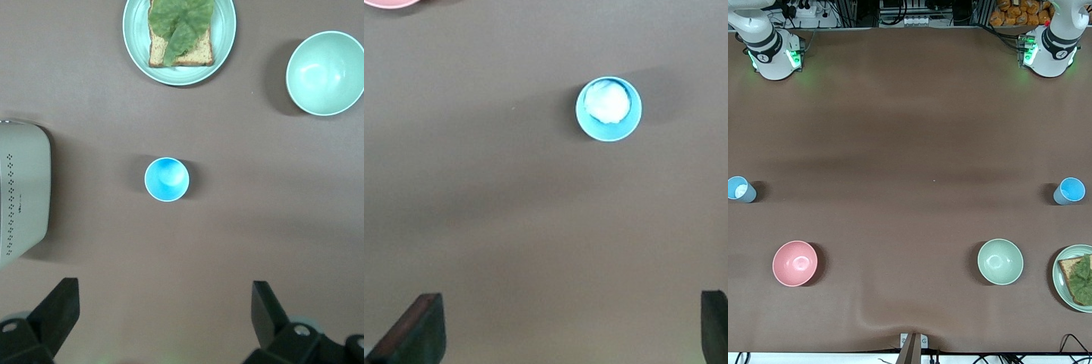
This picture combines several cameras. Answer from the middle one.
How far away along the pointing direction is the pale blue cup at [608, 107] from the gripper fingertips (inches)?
approximately 16.3 in

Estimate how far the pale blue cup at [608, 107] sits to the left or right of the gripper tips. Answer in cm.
right 2.2 cm

